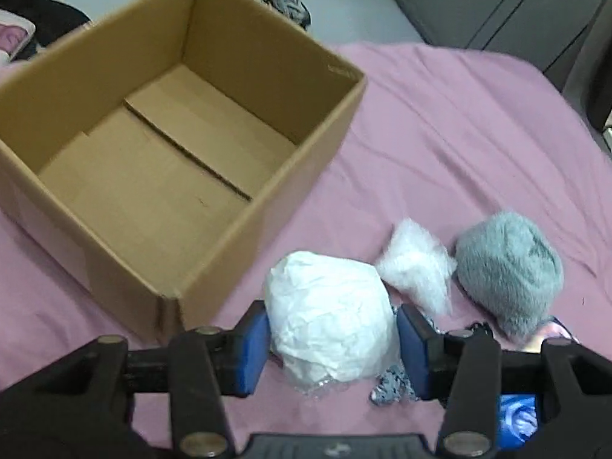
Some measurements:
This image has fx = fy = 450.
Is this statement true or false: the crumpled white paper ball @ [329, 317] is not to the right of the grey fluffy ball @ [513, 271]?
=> true
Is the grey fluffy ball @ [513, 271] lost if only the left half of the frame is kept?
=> yes
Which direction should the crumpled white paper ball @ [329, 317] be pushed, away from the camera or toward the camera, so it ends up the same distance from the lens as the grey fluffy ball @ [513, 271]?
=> away from the camera
